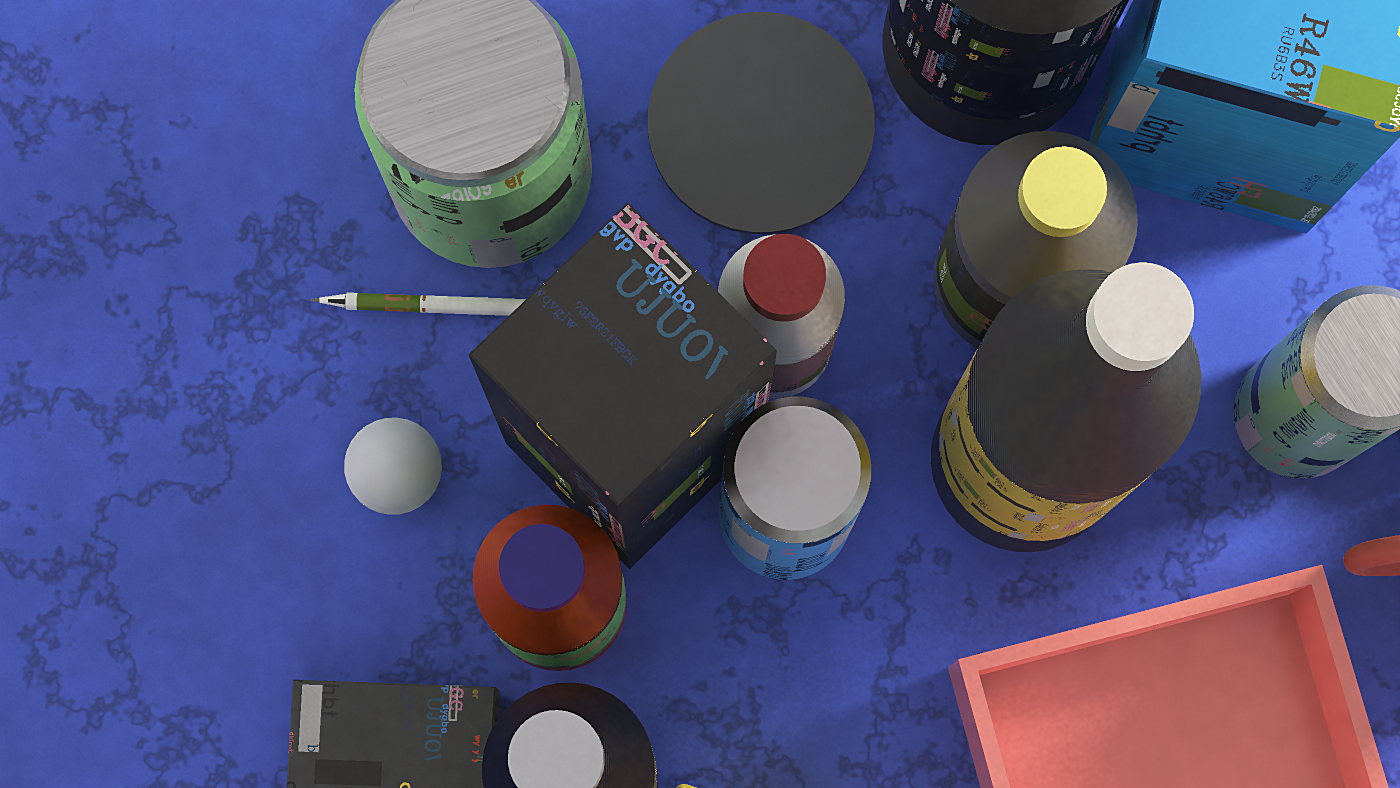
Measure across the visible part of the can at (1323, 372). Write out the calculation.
True span ≈ 5.3 cm
Edges: (1296, 328), (1369, 446)
Span in the image = sqrt((1369 - 1296)^2 + (446 - 328)^2) = 139 px
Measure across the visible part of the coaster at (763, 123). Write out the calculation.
True span ≈ 9.3 cm
Edges: (648, 123), (874, 123)
Span in the image = 874 - 648 = 226 px
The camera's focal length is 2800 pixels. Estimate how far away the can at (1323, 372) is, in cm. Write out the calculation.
Distance = focal length * true span / span in the image = 2800 * 5.3 / 139 = 106.8 cm
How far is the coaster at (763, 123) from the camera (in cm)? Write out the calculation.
Distance = focal length * true span / span in the image = 2800 * 9.3 / 226 = 115.2 cm
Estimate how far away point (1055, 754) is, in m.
1.109
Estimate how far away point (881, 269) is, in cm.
114.5
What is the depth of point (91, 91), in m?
1.157
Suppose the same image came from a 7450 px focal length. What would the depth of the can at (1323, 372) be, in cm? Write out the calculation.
Distance = focal length * true span / span in the image = 7450 * 5.3 / 139 = 284.1 cm
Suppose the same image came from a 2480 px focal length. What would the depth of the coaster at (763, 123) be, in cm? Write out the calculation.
Distance = focal length * true span / span in the image = 2480 * 9.3 / 226 = 102.1 cm
